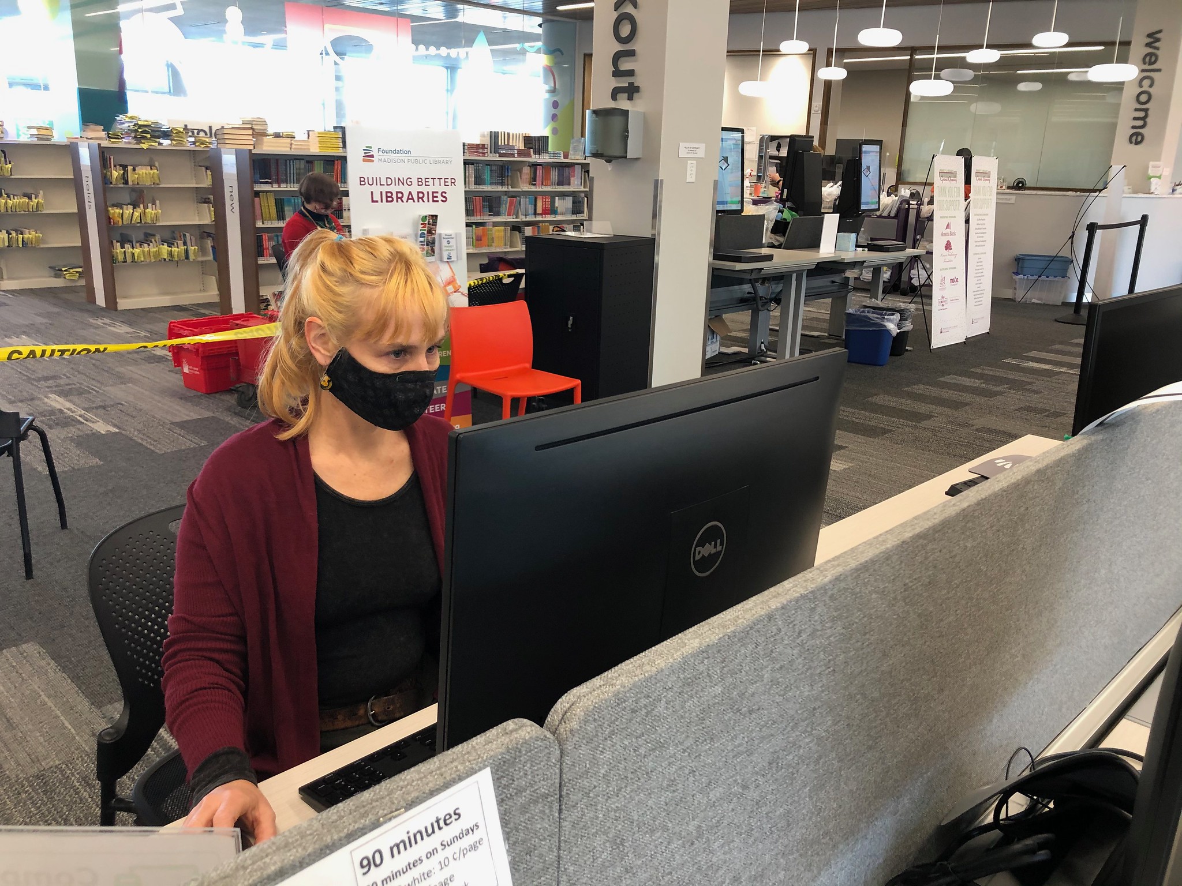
How far from the camera would you say the dell monitor at pixel (622,527) is?
Answer:
117 cm
What would a ruler say the dell monitor at pixel (622,527) is, lengthwise?
Answer:
47 cm
